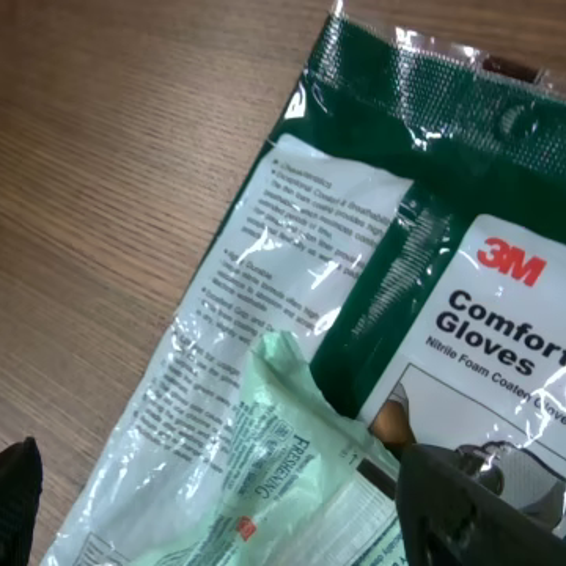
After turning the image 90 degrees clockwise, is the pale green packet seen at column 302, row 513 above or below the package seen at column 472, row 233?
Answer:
Above
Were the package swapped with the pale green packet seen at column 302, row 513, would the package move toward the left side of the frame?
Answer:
Yes
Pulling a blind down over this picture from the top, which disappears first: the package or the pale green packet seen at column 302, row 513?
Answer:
The package
